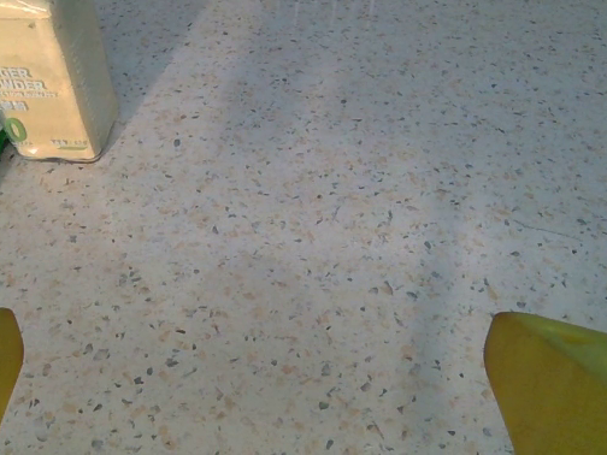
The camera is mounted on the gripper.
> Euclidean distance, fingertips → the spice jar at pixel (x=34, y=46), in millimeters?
141 millimeters
